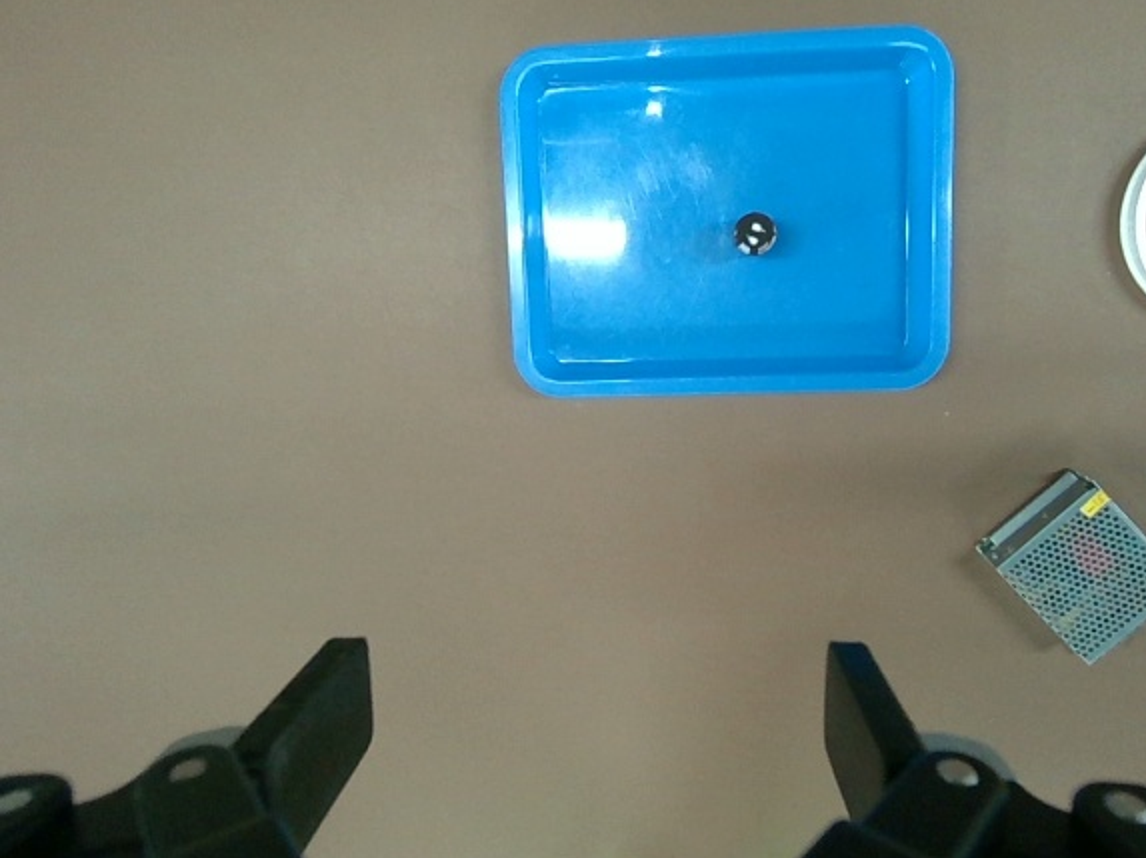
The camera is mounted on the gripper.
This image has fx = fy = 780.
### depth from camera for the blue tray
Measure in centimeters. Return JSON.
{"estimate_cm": 60.3}

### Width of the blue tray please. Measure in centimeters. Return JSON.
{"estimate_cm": 33.1}

